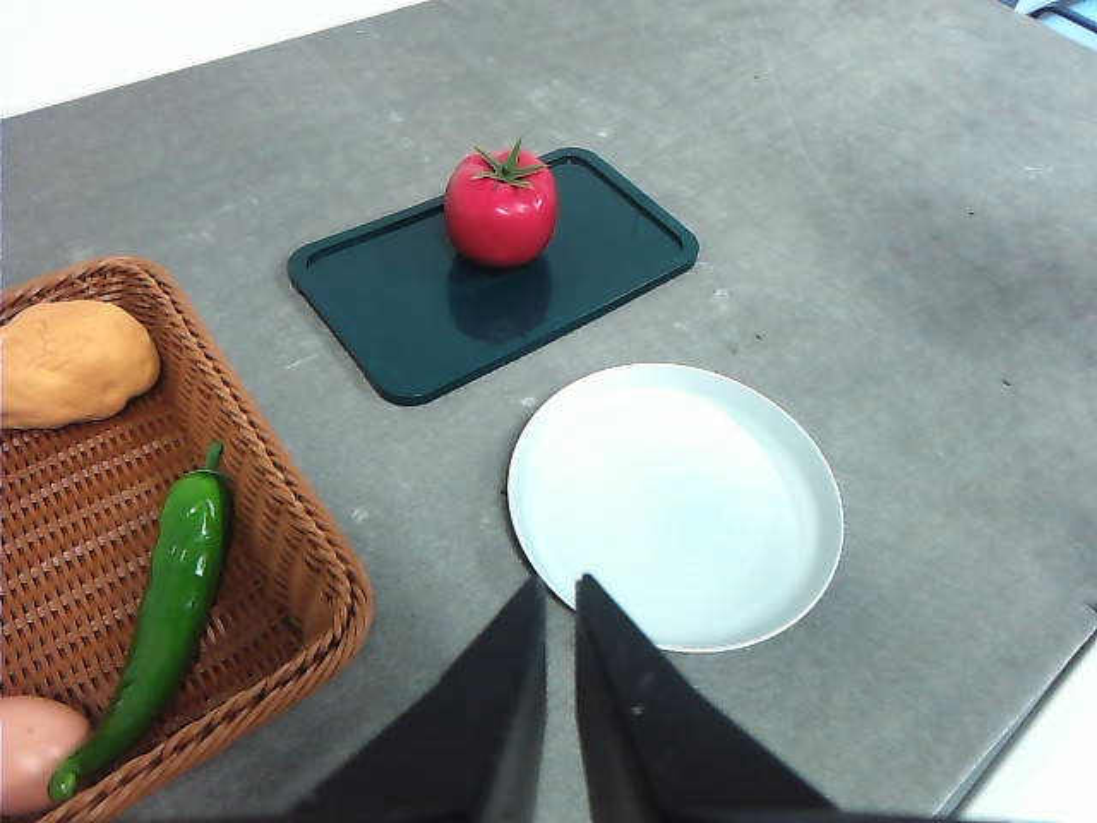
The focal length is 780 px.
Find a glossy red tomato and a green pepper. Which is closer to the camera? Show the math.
Glossy red tomato: at (501, 206), depth ≈ 51.3 cm
Green pepper: at (163, 600), depth ≈ 35.4 cm
Compare the depths: 35.4 < 51.3
Closer: green pepper
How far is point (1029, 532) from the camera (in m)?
0.46
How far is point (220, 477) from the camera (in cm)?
39.4
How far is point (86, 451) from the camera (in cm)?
42.9
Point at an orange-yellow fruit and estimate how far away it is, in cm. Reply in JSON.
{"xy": [74, 360], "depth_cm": 40.0}
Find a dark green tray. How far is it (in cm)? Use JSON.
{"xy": [396, 300], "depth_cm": 53.2}
